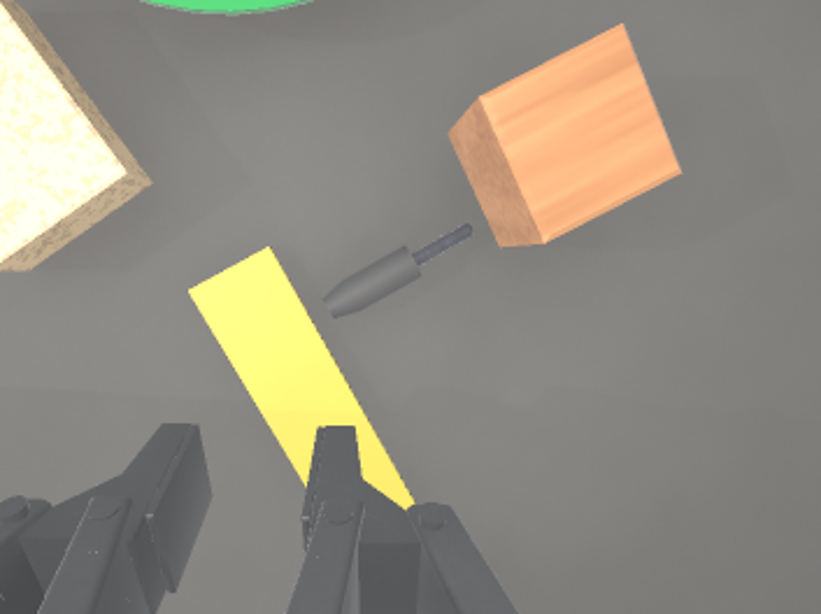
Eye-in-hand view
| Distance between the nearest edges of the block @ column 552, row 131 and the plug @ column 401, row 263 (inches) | 0.2 |
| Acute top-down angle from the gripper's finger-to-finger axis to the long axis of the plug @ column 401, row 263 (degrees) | 30 |
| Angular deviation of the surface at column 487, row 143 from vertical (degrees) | 1 |
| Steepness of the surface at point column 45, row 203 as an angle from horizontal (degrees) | 0 |
